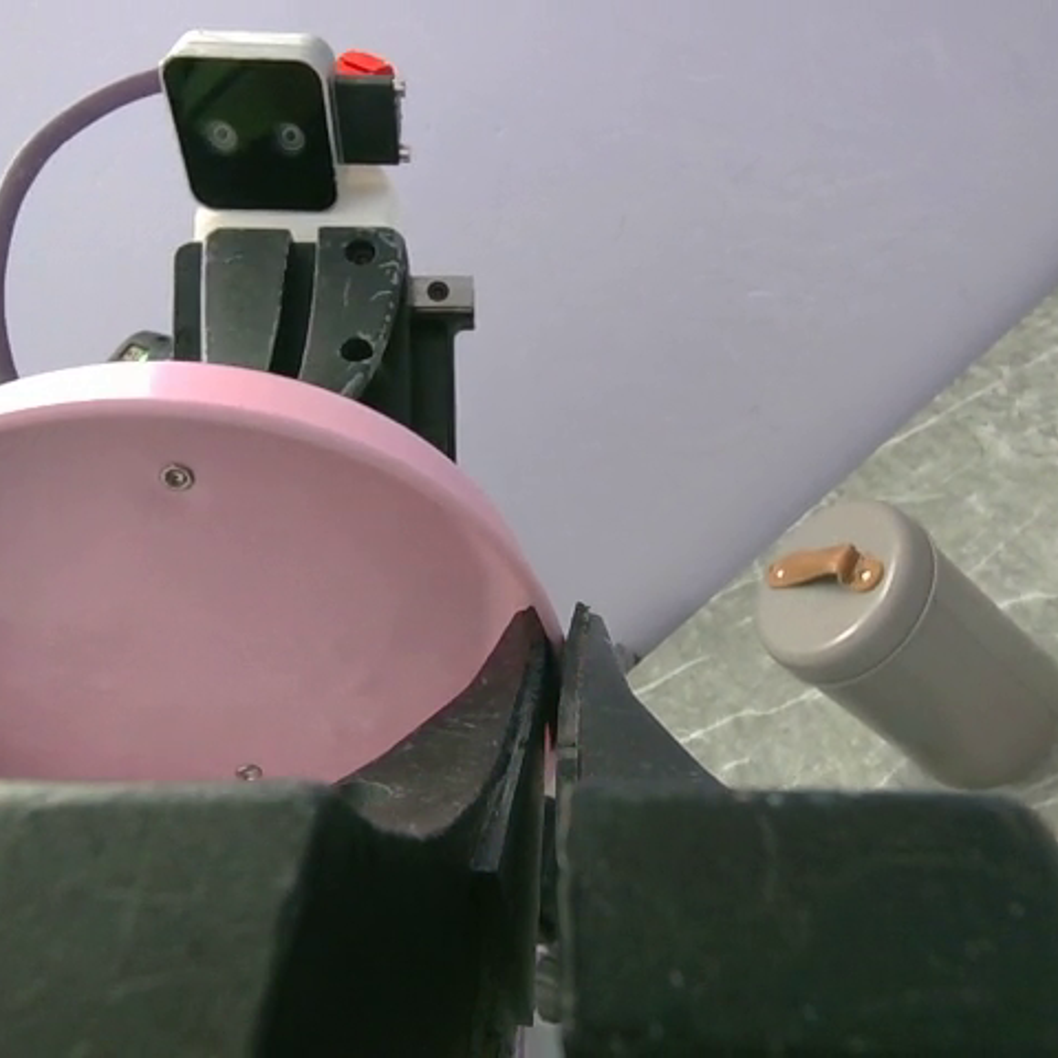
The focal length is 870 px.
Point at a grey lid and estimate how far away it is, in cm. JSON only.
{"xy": [827, 629], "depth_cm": 45.0}
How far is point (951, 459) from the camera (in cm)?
69.7
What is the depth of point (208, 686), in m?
0.154
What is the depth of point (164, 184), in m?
0.648
